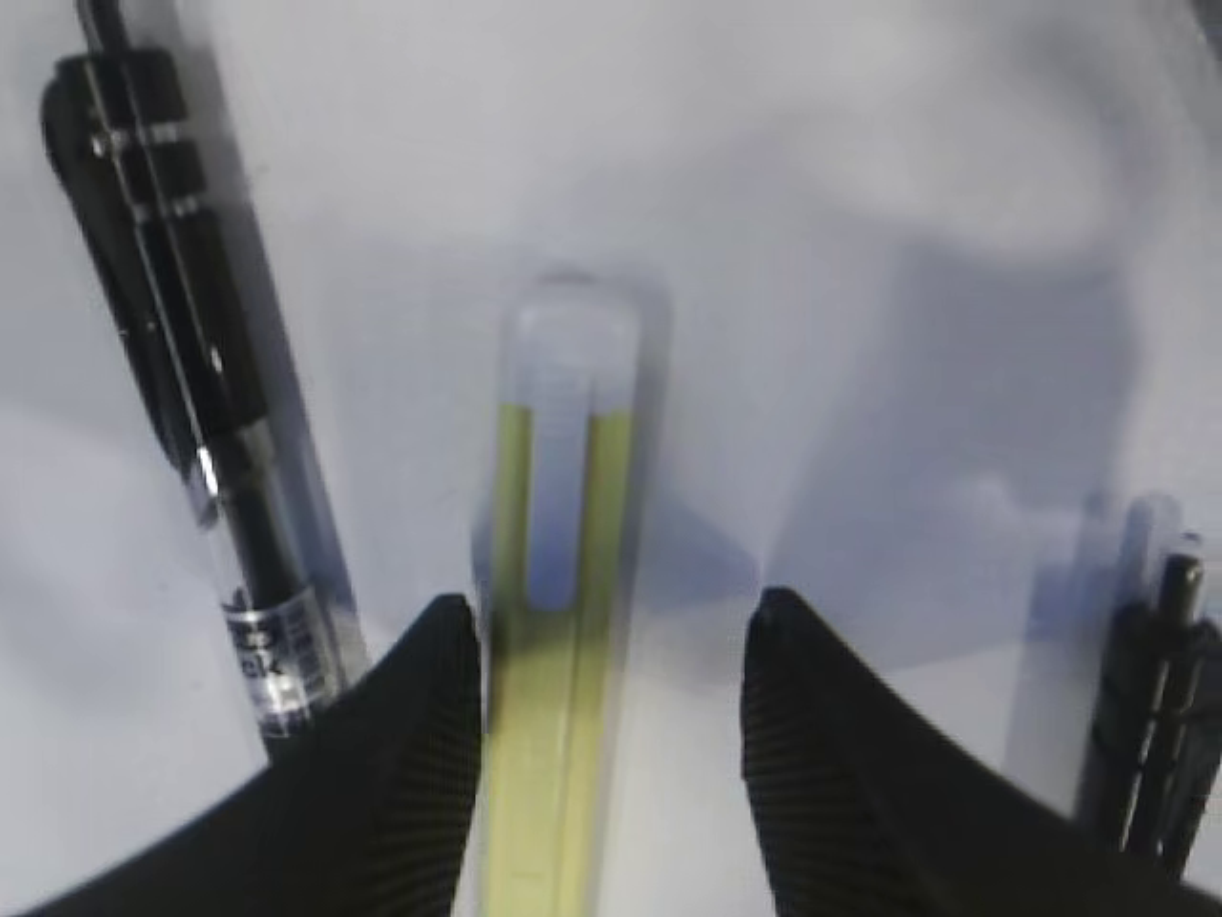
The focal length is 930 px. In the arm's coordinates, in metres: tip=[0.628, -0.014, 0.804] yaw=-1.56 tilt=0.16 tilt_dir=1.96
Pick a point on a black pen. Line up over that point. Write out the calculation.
Black pen: pixel (121, 151)
Going straight down, the gripper lands at: (606, 617)
Error right in the image ~ -0.052 m
Error up in the image ~ 0.058 m
Image right, in the arm's axes = (cos(yaw), sin(yaw)) = (cos(-1.56), sin(-1.56)) = (0.011, -1.000)
Image up, in the arm's axes = (-sin(yaw), cos(yaw)) = (1.000, 0.011)
Move = error right * image right + error up * image up = -0.052 * (0.011, -1.000) + 0.058 * (1.000, 0.011) = (0.057, 0.053) m
Target = tip + move = (0.628, -0.014) + (0.057, 0.053) = (0.685, 0.039) m
Length of the move = sqrt(0.057**2 + 0.053**2) = 0.078 m
Lined up to begin with (within 0.02 m)? 0.078 >= 0.02, so no
